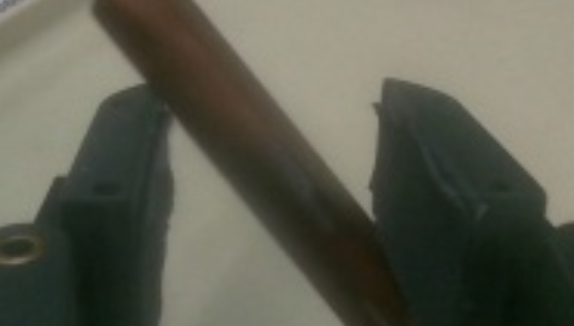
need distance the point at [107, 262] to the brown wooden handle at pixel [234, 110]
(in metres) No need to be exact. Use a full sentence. The point at [107, 262] and the brown wooden handle at pixel [234, 110] are 0.03 m apart.
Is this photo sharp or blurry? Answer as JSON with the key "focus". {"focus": "blurry"}
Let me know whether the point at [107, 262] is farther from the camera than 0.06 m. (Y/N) Y
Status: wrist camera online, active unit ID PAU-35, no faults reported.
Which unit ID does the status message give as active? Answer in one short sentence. The active unit ID is PAU-35.
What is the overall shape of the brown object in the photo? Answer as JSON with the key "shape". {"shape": "long cylinder"}
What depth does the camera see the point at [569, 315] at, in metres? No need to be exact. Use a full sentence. The point at [569, 315] sits 0.07 m from the camera.
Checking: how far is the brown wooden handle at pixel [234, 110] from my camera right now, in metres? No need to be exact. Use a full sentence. The depth of the brown wooden handle at pixel [234, 110] is 0.09 m.
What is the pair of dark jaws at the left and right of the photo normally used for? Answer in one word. Gripping
